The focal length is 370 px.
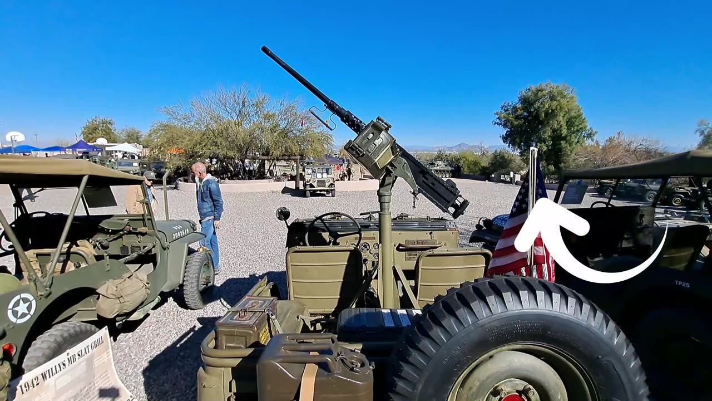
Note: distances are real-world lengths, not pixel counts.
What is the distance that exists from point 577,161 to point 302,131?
2032 cm

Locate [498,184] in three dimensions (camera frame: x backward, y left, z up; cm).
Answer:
(-2780, -1078, 124)

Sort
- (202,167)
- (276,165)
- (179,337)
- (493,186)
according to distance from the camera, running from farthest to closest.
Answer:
(276,165)
(493,186)
(202,167)
(179,337)

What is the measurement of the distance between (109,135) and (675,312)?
70417mm

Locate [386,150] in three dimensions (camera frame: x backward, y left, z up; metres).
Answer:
(-2.85, -0.24, 0.39)

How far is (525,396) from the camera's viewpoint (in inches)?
58.0

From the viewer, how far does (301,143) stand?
23109mm

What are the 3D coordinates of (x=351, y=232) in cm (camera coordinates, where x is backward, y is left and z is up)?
(-404, 5, -35)

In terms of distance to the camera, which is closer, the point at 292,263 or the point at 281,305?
the point at 281,305

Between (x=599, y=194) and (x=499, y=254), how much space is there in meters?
1.49

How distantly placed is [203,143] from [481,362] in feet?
75.3

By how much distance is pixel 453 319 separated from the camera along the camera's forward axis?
4.60 feet

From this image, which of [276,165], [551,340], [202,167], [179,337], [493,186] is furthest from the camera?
[276,165]

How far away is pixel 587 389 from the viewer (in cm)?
145

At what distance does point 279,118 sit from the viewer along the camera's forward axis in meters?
23.1

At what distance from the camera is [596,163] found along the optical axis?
2631 cm

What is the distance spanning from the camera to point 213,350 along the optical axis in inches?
71.6

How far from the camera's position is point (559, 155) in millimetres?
28672

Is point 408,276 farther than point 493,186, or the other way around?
point 493,186

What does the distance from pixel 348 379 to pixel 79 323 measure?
264 centimetres

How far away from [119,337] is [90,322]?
1.92 ft

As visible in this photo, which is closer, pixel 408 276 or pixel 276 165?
pixel 408 276

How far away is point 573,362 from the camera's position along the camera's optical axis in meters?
1.44
